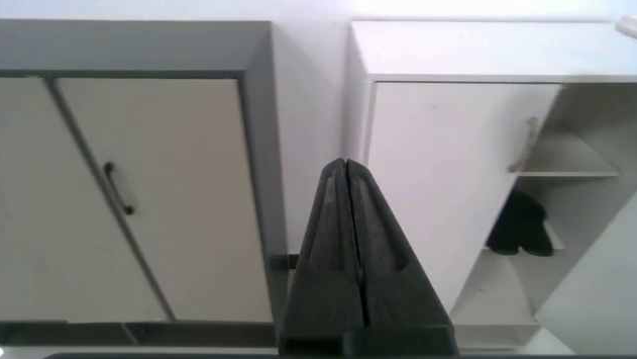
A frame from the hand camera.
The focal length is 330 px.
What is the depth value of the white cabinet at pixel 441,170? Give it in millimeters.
I'd estimate 586 mm.
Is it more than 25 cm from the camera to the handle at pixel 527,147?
Yes.
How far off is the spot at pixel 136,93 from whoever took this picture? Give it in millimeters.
Roughly 500 mm.
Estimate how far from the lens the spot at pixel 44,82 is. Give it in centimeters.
Estimated at 49 cm.
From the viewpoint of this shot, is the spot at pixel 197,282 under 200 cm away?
Yes.
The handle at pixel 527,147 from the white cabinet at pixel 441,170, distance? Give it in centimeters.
About 14 cm.
